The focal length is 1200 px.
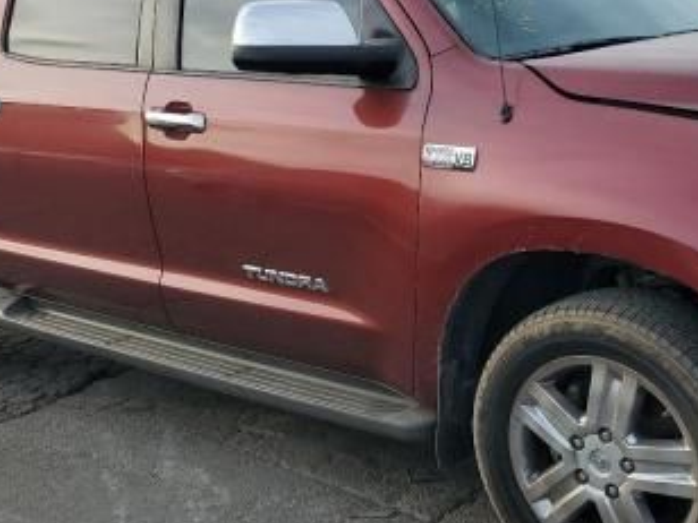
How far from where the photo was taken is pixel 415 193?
3255 millimetres

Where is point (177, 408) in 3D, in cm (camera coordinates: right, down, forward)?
(-68, 59, 482)

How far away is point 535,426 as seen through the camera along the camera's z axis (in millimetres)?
3101

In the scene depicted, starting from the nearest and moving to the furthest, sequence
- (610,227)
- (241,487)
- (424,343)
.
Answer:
(610,227) < (424,343) < (241,487)

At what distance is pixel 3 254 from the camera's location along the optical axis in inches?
189

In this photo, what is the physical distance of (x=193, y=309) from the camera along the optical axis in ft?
13.3

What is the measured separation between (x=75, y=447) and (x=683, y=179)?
265 cm

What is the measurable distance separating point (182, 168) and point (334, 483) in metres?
1.14

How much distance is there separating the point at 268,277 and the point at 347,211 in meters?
0.45

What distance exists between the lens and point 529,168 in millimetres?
3007

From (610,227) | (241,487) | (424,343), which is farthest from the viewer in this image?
(241,487)

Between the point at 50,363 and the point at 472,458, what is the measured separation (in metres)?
2.33

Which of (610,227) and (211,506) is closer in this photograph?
(610,227)

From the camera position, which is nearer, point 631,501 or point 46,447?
point 631,501

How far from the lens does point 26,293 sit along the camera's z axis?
4.94m

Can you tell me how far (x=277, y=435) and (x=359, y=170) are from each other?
1411 millimetres

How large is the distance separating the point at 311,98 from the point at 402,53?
1.15 feet

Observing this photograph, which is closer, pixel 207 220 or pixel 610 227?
pixel 610 227

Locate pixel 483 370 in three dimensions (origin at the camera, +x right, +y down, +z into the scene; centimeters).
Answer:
(37, 30, 325)

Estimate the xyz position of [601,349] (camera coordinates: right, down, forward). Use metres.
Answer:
(0.62, 0.22, 2.90)

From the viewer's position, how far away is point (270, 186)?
3617mm

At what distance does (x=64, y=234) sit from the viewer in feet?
14.6

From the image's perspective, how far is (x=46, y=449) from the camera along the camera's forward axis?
4.50 metres
